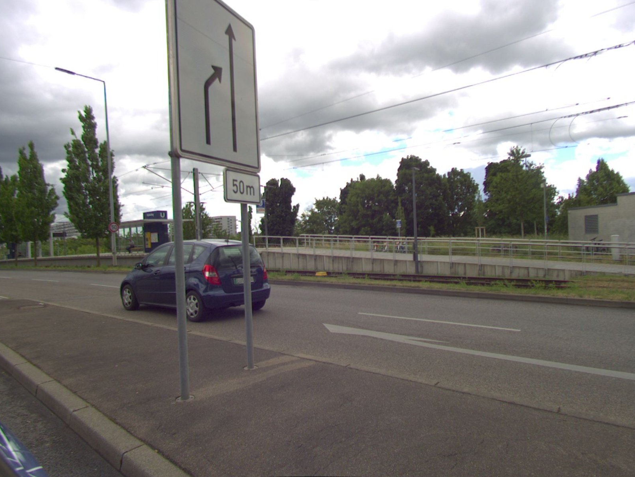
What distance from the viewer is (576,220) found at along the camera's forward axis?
30025 mm

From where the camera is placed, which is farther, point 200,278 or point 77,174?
point 77,174

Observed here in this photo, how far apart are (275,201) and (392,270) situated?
40.5 meters

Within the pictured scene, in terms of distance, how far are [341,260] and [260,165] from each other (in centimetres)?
1637

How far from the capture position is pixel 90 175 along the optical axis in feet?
83.5

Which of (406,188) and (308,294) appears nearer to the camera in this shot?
(308,294)

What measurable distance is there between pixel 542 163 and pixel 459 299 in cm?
2502

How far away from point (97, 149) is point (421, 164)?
109 feet

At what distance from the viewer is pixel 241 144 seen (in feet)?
13.8

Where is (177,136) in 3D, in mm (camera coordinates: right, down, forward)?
(-1162, -821, 3275)

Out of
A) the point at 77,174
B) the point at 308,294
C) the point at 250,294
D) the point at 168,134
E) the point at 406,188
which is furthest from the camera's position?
the point at 406,188

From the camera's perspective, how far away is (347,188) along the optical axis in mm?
51122

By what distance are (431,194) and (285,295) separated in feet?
127

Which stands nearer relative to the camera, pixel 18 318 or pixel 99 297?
pixel 18 318

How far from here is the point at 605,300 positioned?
837 centimetres

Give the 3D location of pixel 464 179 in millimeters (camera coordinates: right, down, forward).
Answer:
(17446, -6769, 46825)

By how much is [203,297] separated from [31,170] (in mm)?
32983

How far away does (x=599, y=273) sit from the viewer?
13928 millimetres

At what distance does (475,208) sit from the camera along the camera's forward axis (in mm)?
41181

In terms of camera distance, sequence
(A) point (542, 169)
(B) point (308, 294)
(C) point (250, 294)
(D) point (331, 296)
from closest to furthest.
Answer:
(C) point (250, 294) → (B) point (308, 294) → (D) point (331, 296) → (A) point (542, 169)

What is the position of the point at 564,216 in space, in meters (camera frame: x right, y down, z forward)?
(21.66, -1.88, 34.77)

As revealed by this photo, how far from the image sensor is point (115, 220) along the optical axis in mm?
26313

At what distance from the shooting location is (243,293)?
660 centimetres
